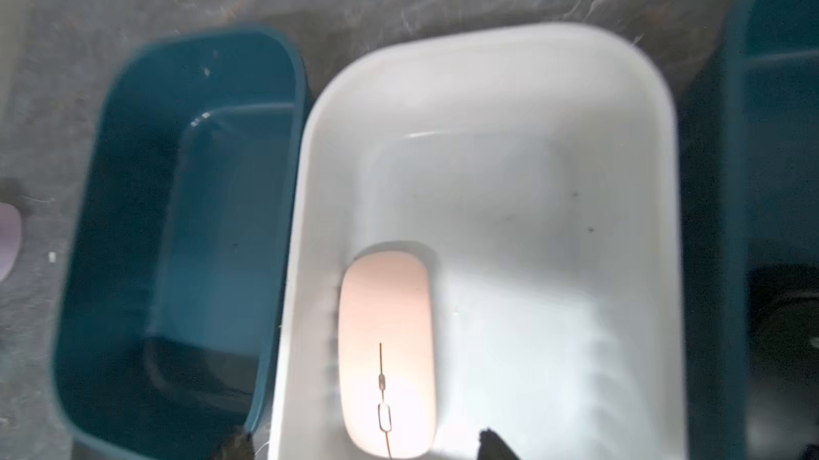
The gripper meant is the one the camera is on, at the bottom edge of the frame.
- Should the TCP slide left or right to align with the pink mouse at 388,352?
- The answer is right.
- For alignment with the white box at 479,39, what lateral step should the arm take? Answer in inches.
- About 1.9 inches right.
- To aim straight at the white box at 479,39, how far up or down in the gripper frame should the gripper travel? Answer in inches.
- Estimate: 3.8 inches up.
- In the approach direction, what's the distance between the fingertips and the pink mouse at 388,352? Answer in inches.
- 3.1 inches in the pointing direction.
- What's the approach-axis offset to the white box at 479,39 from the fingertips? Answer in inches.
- Around 4.4 inches to go.
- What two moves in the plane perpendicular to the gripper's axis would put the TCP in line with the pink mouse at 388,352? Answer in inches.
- Move the gripper 0.4 inches right and 1.6 inches down.
